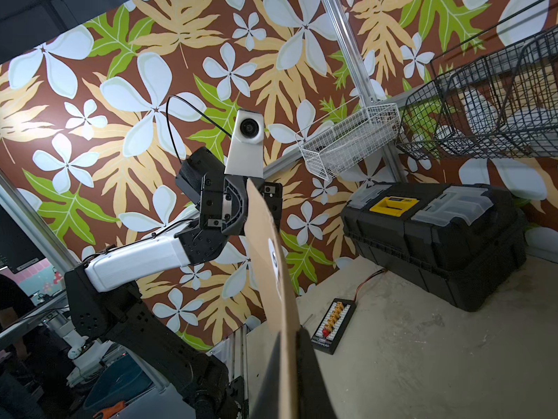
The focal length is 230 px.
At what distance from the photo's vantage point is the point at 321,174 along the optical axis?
688mm

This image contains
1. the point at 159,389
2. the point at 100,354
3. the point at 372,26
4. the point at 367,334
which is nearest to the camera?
the point at 367,334

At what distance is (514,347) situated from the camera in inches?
14.58

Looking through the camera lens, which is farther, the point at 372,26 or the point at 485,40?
the point at 372,26

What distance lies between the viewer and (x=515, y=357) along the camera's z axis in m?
0.359

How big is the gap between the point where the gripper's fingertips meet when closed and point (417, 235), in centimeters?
46.4

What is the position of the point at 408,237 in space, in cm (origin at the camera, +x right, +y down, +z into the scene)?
(28.1, 5.7, 49.4)

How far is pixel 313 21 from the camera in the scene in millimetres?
706

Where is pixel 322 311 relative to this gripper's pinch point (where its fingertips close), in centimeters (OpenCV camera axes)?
(12.6, 23.0, 59.2)

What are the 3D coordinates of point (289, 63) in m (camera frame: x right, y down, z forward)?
(0.036, -0.415, 0.714)

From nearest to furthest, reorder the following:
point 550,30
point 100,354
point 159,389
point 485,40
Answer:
1. point 550,30
2. point 485,40
3. point 159,389
4. point 100,354

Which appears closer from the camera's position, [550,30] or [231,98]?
[550,30]

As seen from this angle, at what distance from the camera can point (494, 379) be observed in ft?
1.158

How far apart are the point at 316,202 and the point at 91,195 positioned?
2.191ft

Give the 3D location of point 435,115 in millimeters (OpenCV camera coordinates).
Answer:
(397, -222, 575)

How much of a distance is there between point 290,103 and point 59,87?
605mm

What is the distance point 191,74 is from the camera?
2.202 feet

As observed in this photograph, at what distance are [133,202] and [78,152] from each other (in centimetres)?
17.5

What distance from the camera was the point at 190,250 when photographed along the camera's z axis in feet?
1.247

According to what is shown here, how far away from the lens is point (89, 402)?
2.731 ft

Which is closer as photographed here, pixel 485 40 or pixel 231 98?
pixel 485 40

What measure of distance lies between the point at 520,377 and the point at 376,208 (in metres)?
0.393

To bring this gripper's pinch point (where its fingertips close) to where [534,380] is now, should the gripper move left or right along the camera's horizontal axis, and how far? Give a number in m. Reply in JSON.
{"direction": "right", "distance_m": 0.372}

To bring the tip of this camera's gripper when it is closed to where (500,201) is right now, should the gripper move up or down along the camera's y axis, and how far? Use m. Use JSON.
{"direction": "up", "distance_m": 0.065}

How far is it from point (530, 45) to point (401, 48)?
29.1 cm

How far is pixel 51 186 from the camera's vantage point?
2.162 feet

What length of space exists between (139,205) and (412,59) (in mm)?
819
